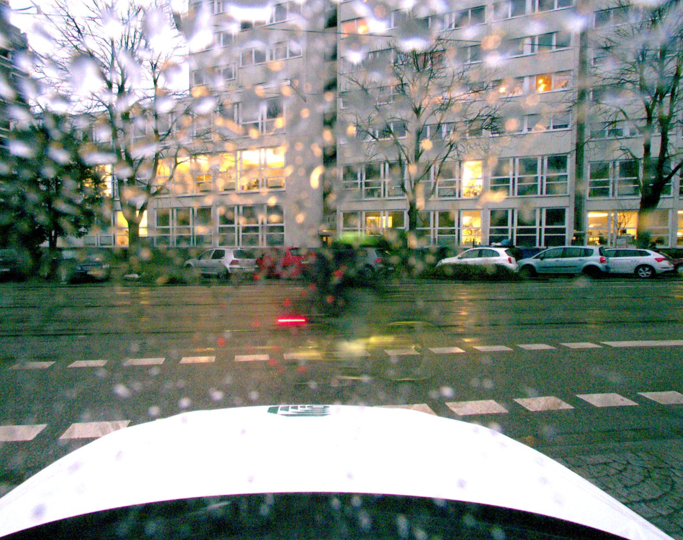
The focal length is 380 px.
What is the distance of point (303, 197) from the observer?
89.7 ft

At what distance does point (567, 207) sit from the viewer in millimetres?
29037

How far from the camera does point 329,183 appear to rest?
1250 inches

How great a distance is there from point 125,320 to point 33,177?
16.9 metres

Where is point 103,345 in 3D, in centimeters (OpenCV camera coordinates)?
(-366, 114, 542)

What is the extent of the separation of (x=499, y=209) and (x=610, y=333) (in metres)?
29.1

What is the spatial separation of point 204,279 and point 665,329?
1381cm

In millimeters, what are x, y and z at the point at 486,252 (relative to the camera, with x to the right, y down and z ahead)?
(7269, -922, 20793)

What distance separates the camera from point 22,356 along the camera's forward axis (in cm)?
486

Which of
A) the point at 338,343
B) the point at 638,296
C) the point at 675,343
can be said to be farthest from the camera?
the point at 638,296

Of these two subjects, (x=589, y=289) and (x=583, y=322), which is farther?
(x=589, y=289)

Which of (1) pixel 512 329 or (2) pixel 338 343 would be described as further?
(1) pixel 512 329

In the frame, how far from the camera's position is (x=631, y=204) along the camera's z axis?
3165 centimetres

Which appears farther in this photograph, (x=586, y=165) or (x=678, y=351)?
(x=586, y=165)

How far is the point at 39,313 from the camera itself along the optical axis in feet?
25.2

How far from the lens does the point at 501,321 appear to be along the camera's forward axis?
26.1ft

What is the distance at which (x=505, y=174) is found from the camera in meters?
33.9

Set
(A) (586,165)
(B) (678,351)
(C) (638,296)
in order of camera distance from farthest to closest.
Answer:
(A) (586,165) > (C) (638,296) > (B) (678,351)

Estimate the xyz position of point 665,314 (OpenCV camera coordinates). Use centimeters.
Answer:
(686, 92, 922)

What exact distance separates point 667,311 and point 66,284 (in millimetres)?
18207

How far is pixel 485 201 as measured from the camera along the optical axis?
30.1 m

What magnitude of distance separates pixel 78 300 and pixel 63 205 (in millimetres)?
12408

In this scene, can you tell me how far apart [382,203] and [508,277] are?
14.2 metres
